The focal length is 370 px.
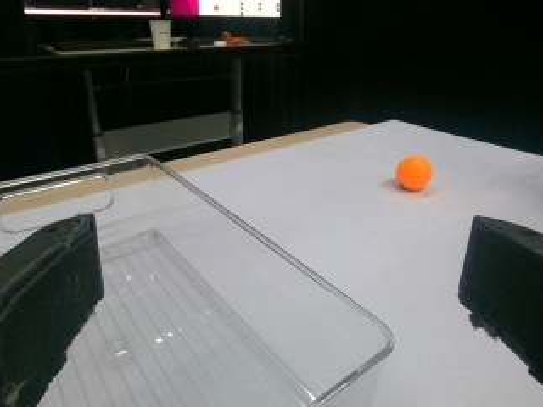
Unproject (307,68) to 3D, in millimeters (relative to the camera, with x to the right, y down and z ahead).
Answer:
(159, -601, 1652)

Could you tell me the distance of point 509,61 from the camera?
807 mm

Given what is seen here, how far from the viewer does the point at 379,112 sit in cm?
123.0

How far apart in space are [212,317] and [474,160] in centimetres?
48.5

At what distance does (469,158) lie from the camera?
57.7cm

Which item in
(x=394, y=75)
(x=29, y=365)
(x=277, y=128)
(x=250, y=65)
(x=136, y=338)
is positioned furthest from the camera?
(x=277, y=128)

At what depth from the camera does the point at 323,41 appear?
150.7 cm

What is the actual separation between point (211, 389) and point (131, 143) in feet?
6.326

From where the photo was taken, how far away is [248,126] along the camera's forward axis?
2255 mm

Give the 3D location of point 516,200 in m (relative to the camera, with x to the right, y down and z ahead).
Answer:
(0.286, -0.003, 0.447)

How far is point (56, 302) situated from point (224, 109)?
2167 millimetres

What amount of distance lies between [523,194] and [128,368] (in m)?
0.476

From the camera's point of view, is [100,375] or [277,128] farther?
[277,128]

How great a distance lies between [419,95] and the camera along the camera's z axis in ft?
3.464

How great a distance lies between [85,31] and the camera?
1518mm

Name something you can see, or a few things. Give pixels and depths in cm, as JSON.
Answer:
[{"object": "wall", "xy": [287, 262], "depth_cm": 19.0}]

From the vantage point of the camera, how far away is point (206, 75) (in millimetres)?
2001

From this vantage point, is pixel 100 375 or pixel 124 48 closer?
pixel 100 375
